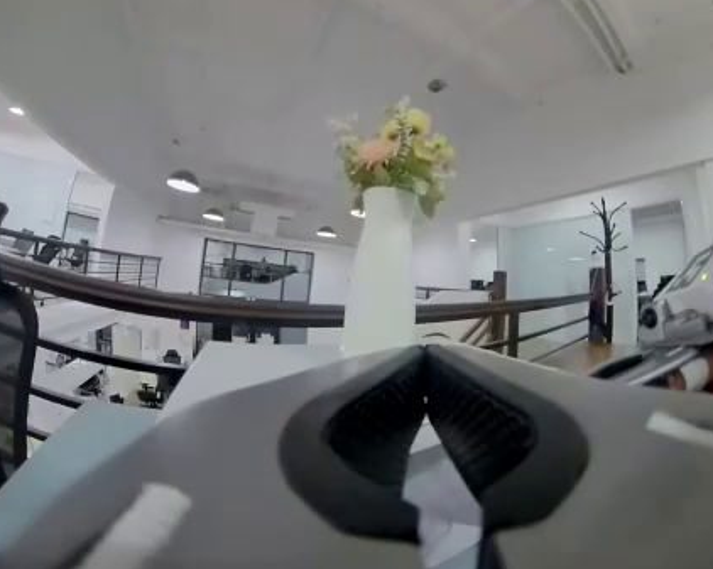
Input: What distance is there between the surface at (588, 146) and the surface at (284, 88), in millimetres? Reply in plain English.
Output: The vector from the surface at (588, 146) to the surface at (284, 88) has a length of 3814 mm.
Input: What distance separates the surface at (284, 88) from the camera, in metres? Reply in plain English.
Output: The estimated depth of the surface at (284, 88) from the camera is 2.744 m.
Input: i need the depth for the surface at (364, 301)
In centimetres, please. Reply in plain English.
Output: Relative to the camera, the surface at (364, 301) sits at a depth of 31.1 cm.
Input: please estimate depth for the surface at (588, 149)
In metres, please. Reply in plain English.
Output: The z-distance from the camera to the surface at (588, 149) is 1.689 m.
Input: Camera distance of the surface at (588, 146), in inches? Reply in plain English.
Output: The distance from the camera to the surface at (588, 146) is 66.2 in.
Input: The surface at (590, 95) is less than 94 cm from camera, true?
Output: no
